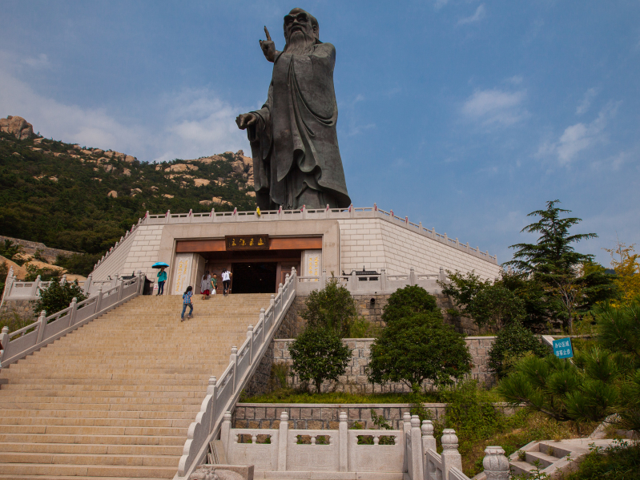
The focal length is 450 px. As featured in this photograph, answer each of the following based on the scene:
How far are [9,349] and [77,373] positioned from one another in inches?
73.0

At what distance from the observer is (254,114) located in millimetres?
23091

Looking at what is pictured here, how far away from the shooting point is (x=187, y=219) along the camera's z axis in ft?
67.9

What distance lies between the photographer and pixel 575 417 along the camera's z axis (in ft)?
9.82

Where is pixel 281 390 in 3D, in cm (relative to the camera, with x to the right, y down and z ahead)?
(-83, 329, 988)

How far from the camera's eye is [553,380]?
3.15m

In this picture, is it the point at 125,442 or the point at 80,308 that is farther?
the point at 80,308

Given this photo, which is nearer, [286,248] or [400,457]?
[400,457]

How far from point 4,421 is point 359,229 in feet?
48.6

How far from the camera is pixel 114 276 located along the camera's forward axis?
20834mm

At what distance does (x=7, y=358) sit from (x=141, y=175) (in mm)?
67521

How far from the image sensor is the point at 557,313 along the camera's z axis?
16007mm

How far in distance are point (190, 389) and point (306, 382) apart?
311 centimetres

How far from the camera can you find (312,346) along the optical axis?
977cm

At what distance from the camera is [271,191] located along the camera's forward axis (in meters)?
23.4

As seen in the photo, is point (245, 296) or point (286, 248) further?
point (286, 248)

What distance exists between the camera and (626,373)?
126 inches

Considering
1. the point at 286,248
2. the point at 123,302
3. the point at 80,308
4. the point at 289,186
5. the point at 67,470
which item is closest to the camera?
the point at 67,470

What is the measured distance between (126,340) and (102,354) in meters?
0.98

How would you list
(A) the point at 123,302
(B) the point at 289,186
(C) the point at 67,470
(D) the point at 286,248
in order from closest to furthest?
(C) the point at 67,470 → (A) the point at 123,302 → (D) the point at 286,248 → (B) the point at 289,186

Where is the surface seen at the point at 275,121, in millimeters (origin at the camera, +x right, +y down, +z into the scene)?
(-2226, -6035, 23407)

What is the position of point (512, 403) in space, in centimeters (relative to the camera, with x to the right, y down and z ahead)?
(147, 125, 339)

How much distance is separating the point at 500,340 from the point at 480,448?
13.5 ft
